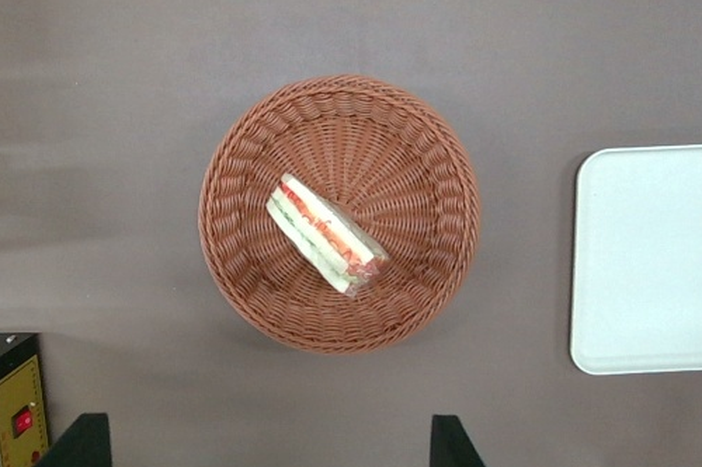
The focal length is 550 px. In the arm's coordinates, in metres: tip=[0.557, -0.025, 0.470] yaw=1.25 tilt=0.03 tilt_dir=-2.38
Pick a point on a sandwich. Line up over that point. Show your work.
Sandwich: pixel (327, 234)
Where the gripper would land: (311, 245)
Gap right in the image ~ 0.016 m
Gap up in the image ~ 0.011 m
Image right, in the arm's axes = (cos(yaw), sin(yaw)) = (cos(1.25), sin(1.25)) = (0.315, 0.949)
Image up, in the arm's axes = (-sin(yaw), cos(yaw)) = (-0.949, 0.315)
Move = gap right * image right + gap up * image up = 0.016 * (0.315, 0.949) + 0.011 * (-0.949, 0.315) = (-0.005, 0.019) m
Goal = tip + move = (0.557, -0.025) + (-0.005, 0.019) = (0.552, -0.006) m
Length of the move = sqrt((-0.005)**2 + 0.019**2) = 0.01965 m
Lined up already (within 0.02 m)? 0.01965 < 0.02, so yes
